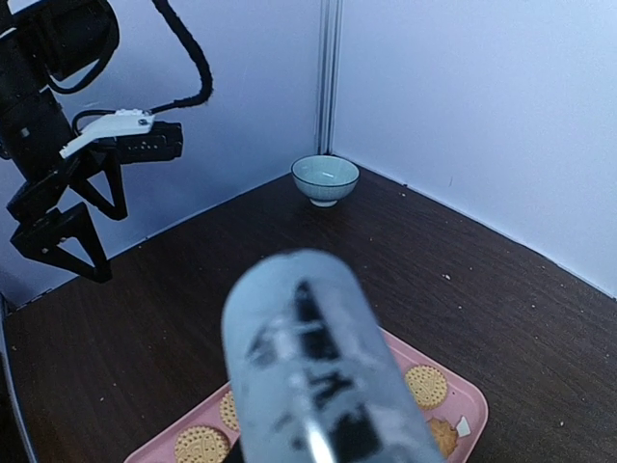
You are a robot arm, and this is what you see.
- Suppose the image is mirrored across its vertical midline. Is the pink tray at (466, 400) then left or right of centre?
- left
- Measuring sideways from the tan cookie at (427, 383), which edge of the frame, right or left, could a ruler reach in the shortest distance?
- right
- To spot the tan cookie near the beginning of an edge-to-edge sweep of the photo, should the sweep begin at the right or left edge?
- right
